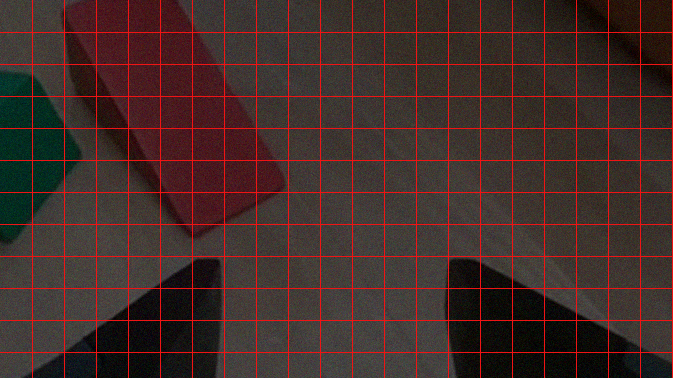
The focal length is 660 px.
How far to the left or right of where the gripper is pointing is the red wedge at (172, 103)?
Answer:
Left by 36mm.
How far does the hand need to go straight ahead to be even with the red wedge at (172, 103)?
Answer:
61mm.
